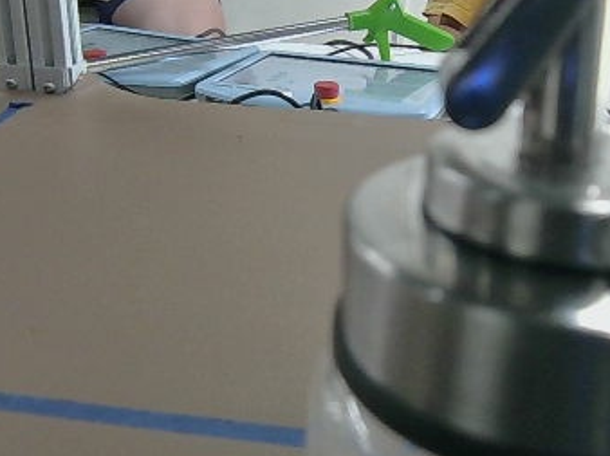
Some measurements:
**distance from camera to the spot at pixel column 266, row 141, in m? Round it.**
0.61 m

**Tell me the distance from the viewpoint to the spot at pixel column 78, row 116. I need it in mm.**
657 mm

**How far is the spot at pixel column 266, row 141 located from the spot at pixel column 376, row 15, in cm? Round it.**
54 cm

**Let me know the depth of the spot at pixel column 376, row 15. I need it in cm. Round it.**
109 cm

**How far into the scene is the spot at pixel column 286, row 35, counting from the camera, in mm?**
1071 mm

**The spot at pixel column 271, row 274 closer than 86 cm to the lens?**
Yep

